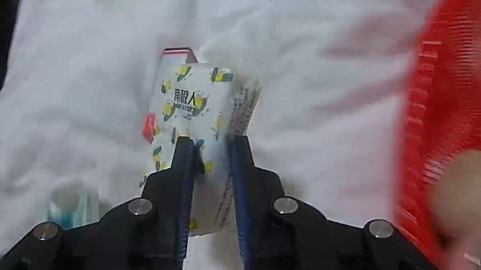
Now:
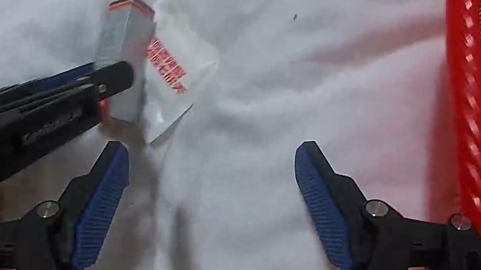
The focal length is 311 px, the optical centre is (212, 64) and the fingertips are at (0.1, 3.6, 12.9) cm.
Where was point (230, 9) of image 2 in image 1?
[260, 63]
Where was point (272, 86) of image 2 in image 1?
[288, 128]
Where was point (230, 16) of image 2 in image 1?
[260, 70]
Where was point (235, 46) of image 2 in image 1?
[263, 95]
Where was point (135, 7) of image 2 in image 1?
[189, 56]
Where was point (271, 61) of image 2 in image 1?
[288, 109]
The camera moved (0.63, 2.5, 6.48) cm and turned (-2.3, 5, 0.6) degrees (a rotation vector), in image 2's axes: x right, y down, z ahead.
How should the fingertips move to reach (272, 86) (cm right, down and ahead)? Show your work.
Same point in image 1: (288, 128)
Lens distortion: too large to triangulate
Depth ≈ 15.3 cm
Right of the camera = (x − centre x) × depth / focal length = (272 − 212) × 15.3 / 311 = 3.0 cm
Down from the camera = (y − centre y) × depth / focal length = (86 − 64) × 15.3 / 311 = 1.1 cm
From the fingertips = (right, down, depth) − fingertips = (3.0, 1.1, 15.3) − (0.1, 3.6, 12.9) = (2.9, -2.5, 2.4) cm
Is that point where the fingertips would close? no
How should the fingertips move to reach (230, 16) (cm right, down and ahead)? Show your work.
Same point in image 1: (260, 70)
Lens distortion: small
With the camera's turn undone = (260, 70) rotated by (2.3, -5, -0.6) degrees = (233, 57)
Shift in y = 57 − 16 = 41 px
Pixels from centre = 57 − 64 = -7 px
Depth = (focal length × move down − pixels from centre × move ahead) / shift = (311 × 2.5 − (-7) × 6.48) / 41 = (777.5 − (-45.36)) / 41 = 822.86 / 41 = 20.1 cm
Right of the camera = (x − centre x) × depth / focal length = (230 − 212) × 20.1 / 311 = 1.2 cm
Down from the camera = (y − centre y) × depth / focal length = (16 − 64) × 20.1 / 311 = -3.1 cm
From the fingertips = (right, down, depth) − fingertips = (1.2, -3.1, 20.1) − (0.1, 3.6, 12.9) = (1.1, -6.7, 7.2) cm
Is that point where the fingertips would close? no
